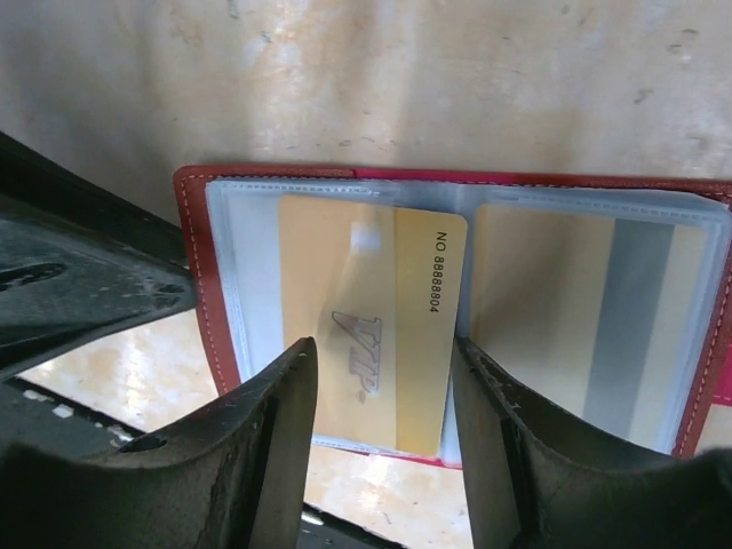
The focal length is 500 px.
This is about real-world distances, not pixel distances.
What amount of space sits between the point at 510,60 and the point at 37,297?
5.32 inches

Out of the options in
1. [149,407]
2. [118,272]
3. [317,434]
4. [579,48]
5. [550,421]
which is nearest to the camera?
[550,421]

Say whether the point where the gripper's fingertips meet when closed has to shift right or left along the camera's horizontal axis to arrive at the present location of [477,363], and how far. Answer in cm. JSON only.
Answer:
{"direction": "right", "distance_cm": 2.1}

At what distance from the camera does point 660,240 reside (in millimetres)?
120

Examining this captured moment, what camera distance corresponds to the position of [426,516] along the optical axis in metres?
0.189

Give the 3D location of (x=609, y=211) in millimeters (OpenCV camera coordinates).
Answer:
(62, -16, 121)

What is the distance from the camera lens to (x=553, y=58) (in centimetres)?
11.5

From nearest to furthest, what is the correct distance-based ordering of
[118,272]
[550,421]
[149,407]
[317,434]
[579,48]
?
[550,421] < [579,48] < [118,272] < [317,434] < [149,407]

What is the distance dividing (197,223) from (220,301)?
27 mm

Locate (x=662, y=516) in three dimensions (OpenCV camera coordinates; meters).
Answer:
(0.024, 0.020, 0.038)

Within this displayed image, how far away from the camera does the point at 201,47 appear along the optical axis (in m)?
0.145

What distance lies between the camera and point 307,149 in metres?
0.146

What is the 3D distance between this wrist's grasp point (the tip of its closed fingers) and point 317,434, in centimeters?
5.0

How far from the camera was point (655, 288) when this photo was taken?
0.125 metres

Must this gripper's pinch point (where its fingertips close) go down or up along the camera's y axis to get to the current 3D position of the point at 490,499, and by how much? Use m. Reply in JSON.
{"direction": "down", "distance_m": 0.020}

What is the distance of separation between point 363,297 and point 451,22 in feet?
0.258

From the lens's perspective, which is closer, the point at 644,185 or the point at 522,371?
the point at 644,185

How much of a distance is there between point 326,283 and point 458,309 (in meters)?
0.041

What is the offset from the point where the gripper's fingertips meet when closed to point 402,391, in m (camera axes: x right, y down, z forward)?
(0.006, 0.016, 0.010)

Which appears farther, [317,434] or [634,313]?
[317,434]

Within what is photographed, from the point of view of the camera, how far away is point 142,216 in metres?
0.162

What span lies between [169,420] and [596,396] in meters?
0.173

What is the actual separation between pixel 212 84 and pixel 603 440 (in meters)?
0.138

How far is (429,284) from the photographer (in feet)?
0.468

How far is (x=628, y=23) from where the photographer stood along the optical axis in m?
0.107

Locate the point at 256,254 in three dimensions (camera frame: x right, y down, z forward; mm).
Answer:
(-34, -6, 157)

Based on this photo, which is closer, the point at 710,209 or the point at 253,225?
the point at 710,209
